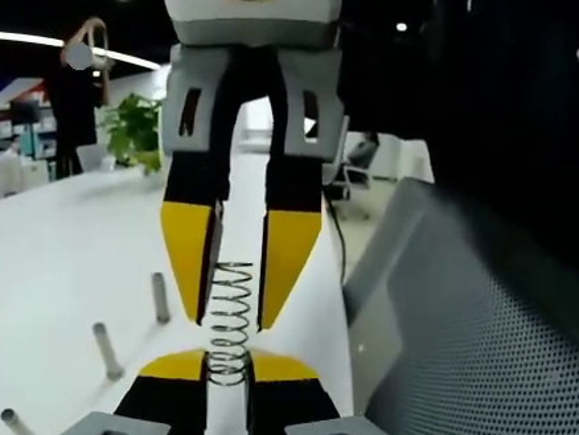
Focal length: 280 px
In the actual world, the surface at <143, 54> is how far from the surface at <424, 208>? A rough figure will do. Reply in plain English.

That's roughly 5.50 meters.

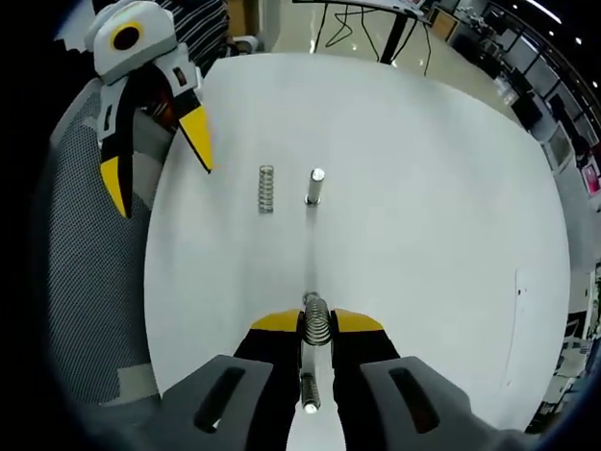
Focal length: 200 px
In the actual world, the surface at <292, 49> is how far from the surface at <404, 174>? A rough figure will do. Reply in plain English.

That's roughly 2.15 meters.

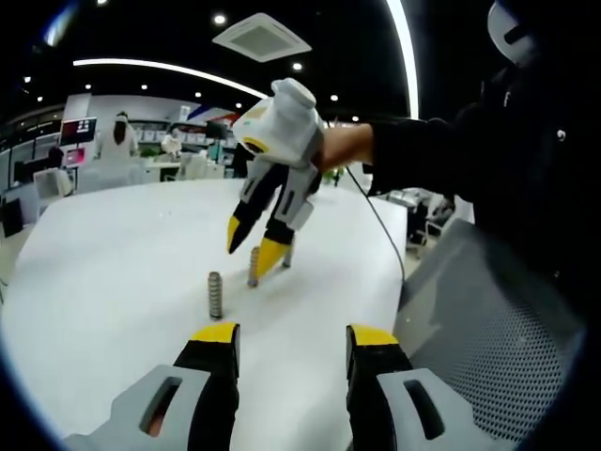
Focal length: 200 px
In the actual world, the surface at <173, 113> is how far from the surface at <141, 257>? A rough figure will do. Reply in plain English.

That's roughly 5.28 meters.

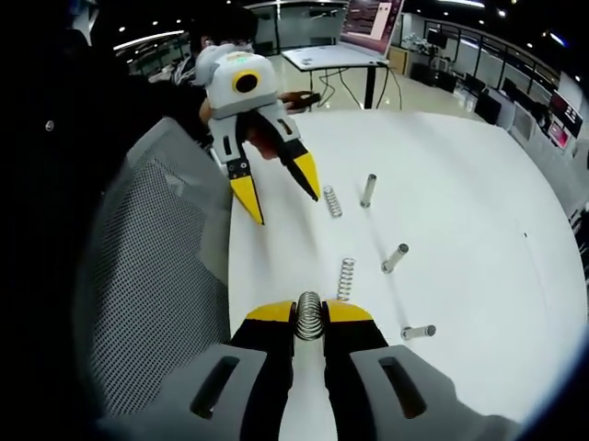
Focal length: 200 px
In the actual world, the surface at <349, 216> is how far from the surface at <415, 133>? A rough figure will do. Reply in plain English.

That's roughly 0.34 meters.

